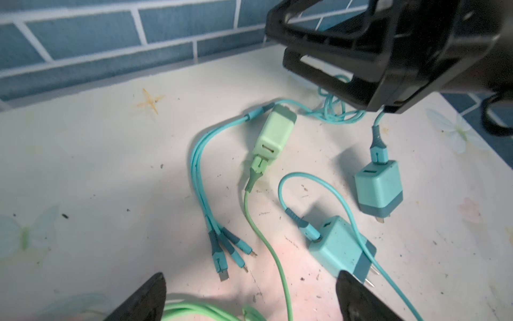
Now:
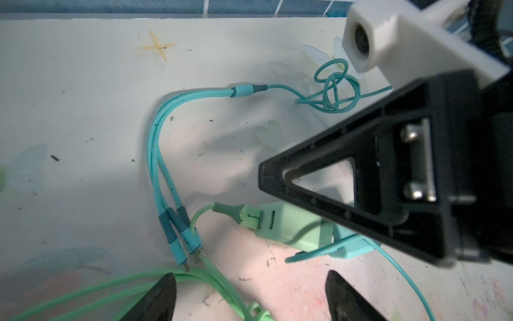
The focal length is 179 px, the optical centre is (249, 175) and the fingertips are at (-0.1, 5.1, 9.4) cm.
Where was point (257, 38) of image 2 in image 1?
[244, 72]
